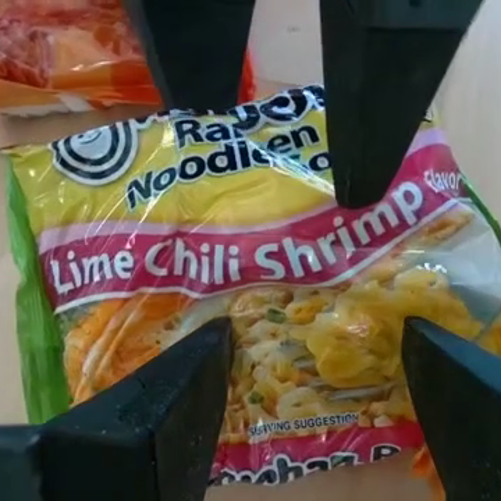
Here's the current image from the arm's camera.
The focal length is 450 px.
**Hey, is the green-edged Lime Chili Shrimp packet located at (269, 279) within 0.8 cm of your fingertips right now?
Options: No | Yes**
No

